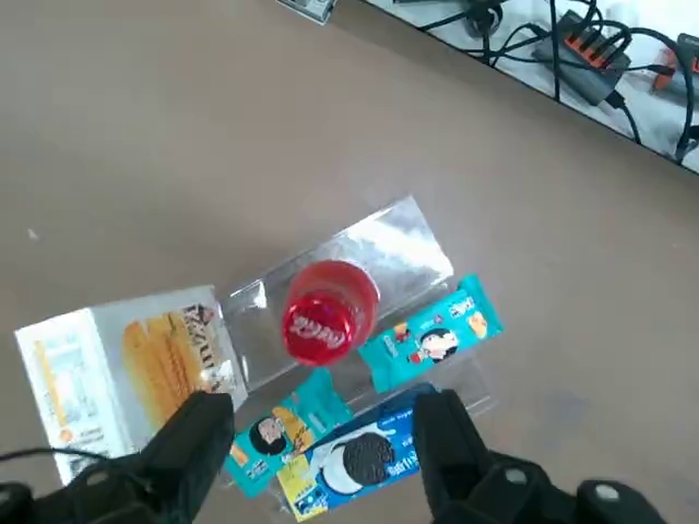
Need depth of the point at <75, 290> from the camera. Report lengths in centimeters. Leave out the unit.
49.2
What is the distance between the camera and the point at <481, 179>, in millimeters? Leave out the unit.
482
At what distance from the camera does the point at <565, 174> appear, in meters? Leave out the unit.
0.481
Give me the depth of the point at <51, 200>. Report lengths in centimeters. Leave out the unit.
48.9
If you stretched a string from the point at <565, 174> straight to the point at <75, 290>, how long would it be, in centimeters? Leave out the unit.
58.4
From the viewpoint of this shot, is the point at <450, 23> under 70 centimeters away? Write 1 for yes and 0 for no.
1
